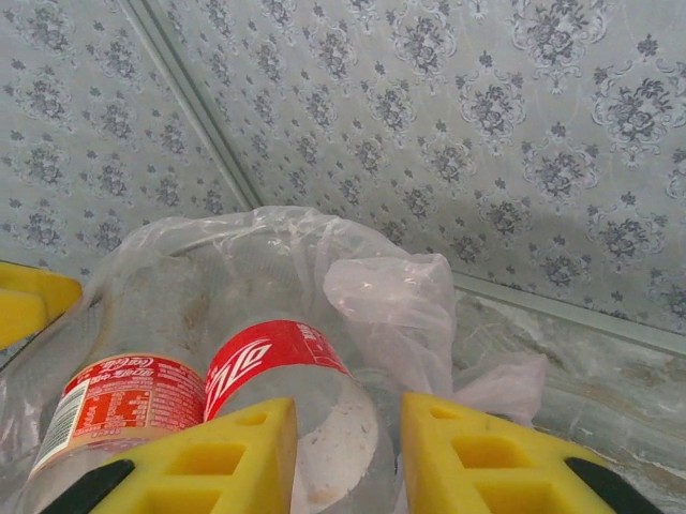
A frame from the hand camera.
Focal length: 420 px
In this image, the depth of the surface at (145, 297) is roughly 0.243 m.
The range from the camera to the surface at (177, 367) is 0.183 m.
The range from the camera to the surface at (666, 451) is 0.343 m.
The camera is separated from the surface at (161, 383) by 0.170 m.
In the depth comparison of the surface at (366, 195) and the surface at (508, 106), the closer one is the surface at (508, 106).
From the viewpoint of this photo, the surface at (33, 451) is 0.211 m away.
